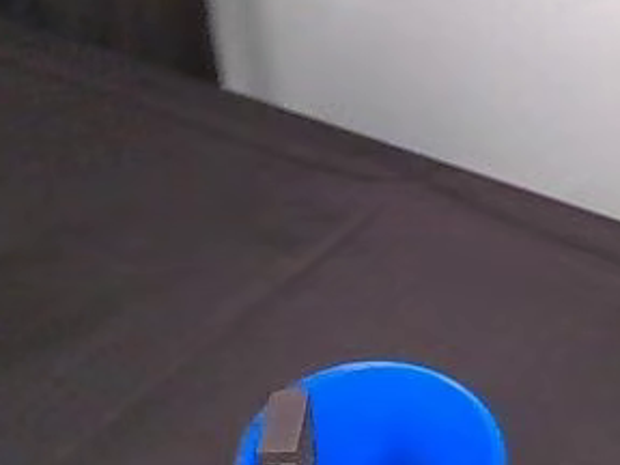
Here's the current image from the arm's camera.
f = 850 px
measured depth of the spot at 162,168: 22 inches
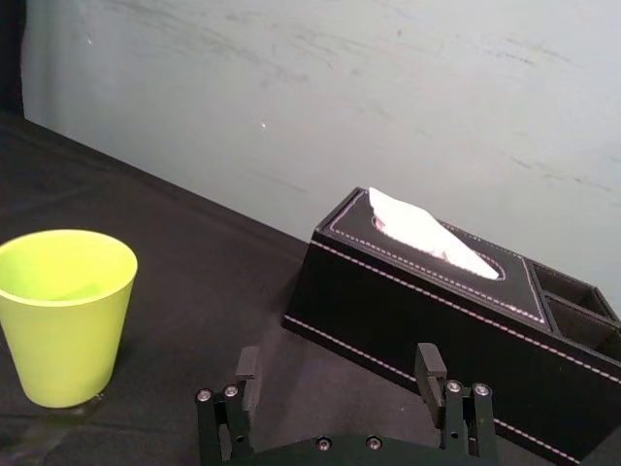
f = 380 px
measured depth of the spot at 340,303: 11 inches
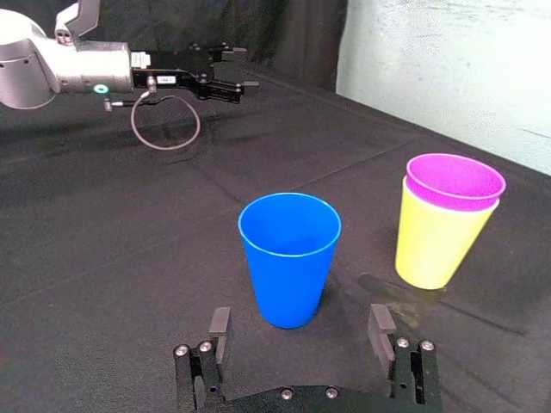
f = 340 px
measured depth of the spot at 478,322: 10 inches
